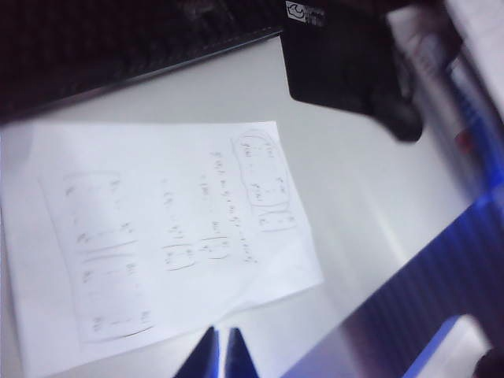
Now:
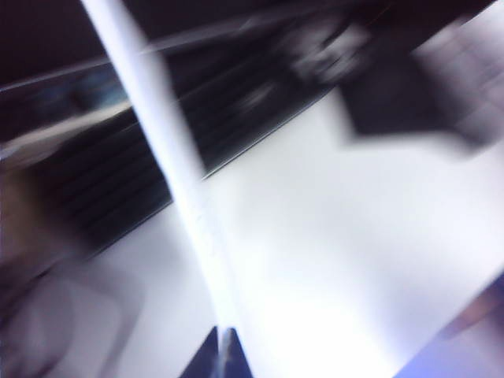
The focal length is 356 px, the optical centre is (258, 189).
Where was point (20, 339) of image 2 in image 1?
out of view
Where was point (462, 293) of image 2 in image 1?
[369, 284]
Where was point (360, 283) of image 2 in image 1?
[272, 259]
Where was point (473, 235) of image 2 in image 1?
[385, 228]
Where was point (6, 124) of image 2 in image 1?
out of view
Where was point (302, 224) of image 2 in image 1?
[219, 182]
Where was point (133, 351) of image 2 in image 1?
out of view
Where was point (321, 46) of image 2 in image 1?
out of view
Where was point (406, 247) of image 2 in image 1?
[324, 229]
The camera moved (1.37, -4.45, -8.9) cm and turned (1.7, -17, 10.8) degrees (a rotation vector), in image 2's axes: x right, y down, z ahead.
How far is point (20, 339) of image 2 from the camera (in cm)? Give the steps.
In image 1: out of view, so can't triangulate
Estimated depth ≈ 37.6 cm
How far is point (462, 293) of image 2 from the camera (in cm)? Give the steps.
In image 1: (369, 284)
Lens distortion: small
With the camera's turn undone = (369, 284) rotated by (-1.7, 17, -10.8) degrees = (523, 275)
Disparity in x = 523 − 462 = 61 px
Pixels from centre = 523 − 258 = 265 px
Depth = (focal length × move right − pixels from centre × move ahead) ÷ disparity = (356 × 1.37 − 265 × (-8.9)) ÷ 61 = (487.72 − (-2358.5)) ÷ 61 = 2846.22 ÷ 61 = 46.7 cm
